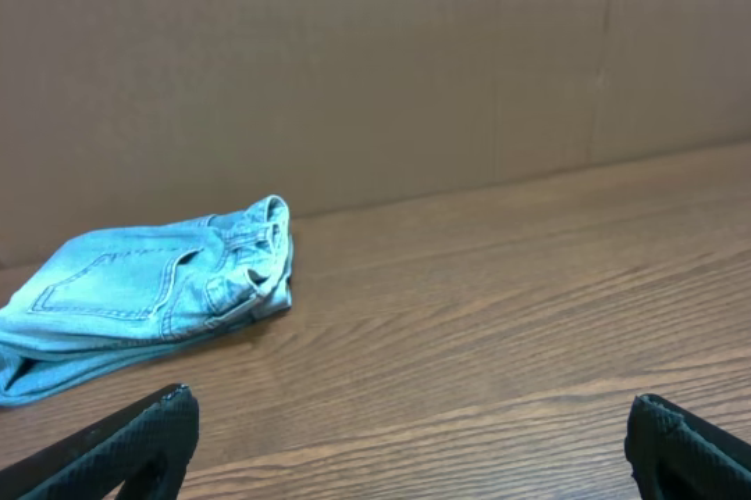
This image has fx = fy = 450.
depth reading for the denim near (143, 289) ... 42.2 centimeters
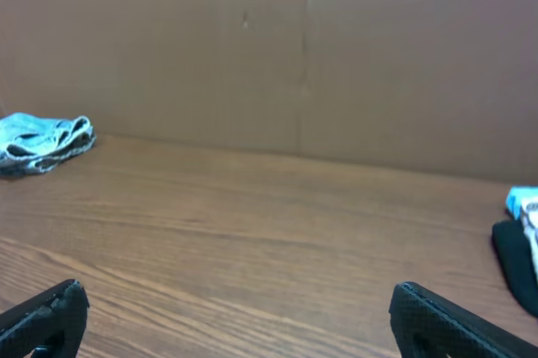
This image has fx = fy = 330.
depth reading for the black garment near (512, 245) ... 35.9 centimeters
